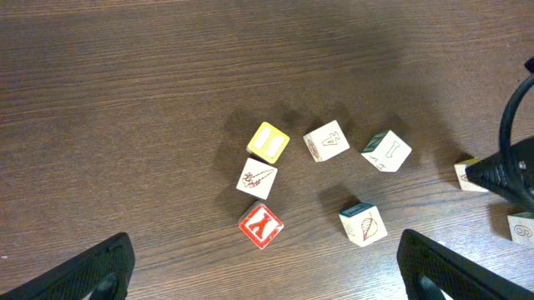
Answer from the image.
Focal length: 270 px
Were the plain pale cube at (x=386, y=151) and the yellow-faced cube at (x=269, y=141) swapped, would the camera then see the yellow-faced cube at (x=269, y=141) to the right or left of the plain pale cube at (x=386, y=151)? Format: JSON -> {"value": "right"}
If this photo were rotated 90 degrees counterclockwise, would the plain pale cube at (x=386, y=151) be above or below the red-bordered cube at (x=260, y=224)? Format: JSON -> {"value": "above"}
